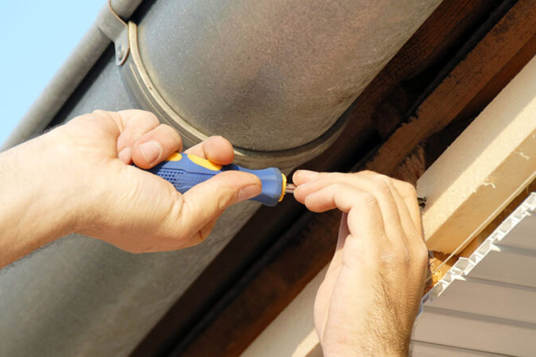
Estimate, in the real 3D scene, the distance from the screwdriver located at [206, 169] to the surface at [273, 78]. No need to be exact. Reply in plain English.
Around 9 cm, point to point.
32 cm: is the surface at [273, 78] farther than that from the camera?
yes
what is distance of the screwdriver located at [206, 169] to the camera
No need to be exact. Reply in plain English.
The depth is 65 cm.
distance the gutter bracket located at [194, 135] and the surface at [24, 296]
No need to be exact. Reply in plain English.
22 cm
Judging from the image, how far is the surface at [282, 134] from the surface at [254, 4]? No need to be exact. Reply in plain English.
About 12 cm.
